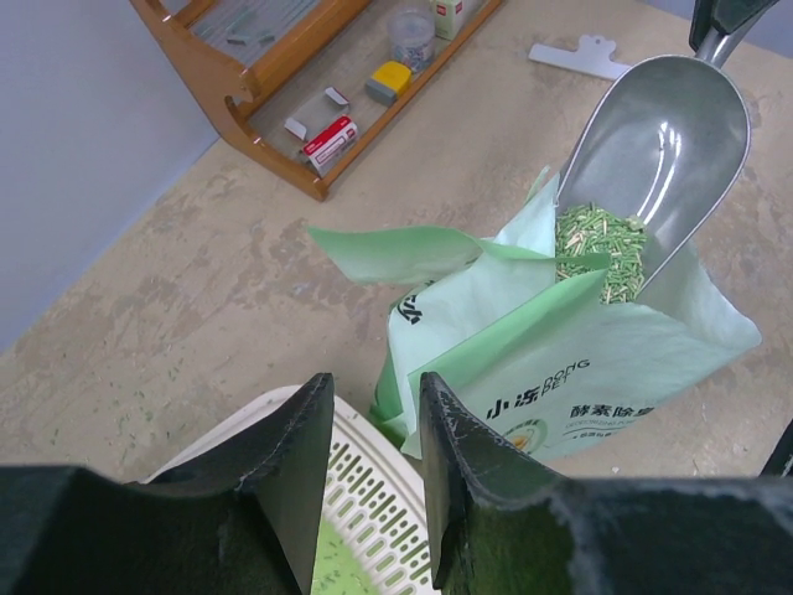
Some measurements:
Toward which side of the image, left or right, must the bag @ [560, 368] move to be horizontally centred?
Left.

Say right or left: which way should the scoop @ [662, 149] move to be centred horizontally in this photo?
Left.

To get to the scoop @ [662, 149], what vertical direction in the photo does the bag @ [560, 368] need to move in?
Up.

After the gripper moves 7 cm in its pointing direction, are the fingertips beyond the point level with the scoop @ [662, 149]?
No.

